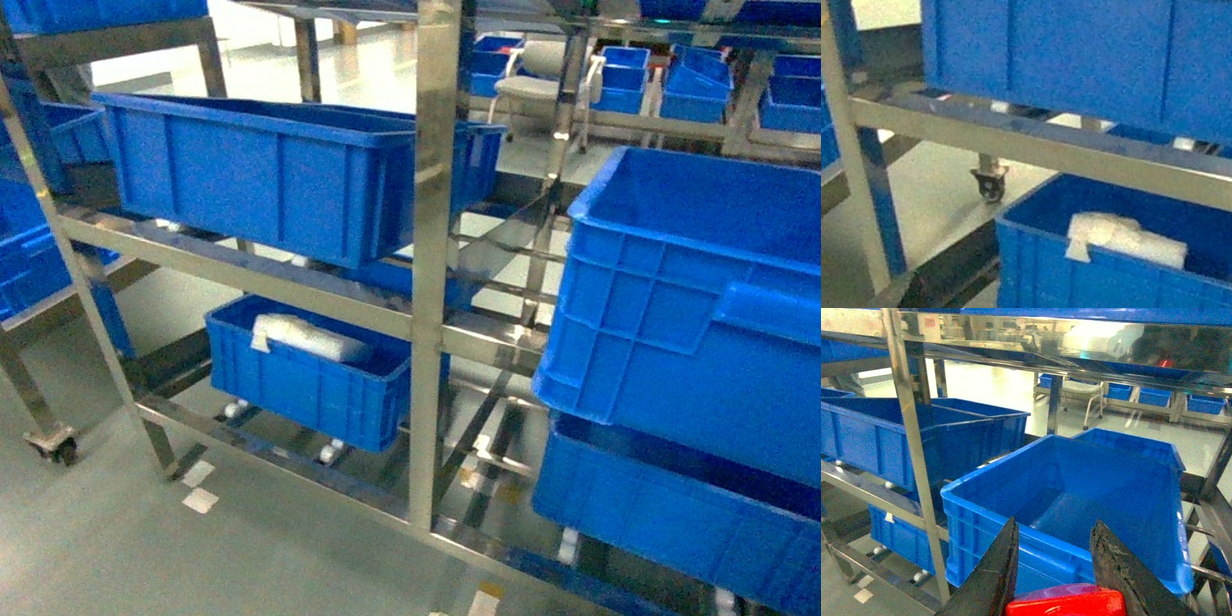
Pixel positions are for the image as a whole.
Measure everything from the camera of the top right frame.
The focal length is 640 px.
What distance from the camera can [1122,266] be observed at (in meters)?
0.91

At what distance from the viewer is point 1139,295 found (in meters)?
0.92

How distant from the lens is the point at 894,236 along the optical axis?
3.201 ft

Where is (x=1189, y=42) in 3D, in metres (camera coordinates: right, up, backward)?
(0.169, 0.117, -0.644)

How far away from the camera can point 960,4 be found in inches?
30.63

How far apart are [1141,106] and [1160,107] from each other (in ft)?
0.08

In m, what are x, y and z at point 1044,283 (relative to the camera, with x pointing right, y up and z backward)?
(0.031, -0.202, -1.005)

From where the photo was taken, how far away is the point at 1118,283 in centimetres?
92.9

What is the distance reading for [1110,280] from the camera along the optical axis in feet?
3.07

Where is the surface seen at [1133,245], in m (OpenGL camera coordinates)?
(0.155, -0.133, -0.915)

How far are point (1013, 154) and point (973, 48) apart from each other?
0.473ft

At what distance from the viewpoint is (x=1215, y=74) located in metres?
0.64

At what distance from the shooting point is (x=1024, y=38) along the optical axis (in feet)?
2.45

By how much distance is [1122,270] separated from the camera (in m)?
0.92

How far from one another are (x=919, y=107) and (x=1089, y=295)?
38.6 centimetres
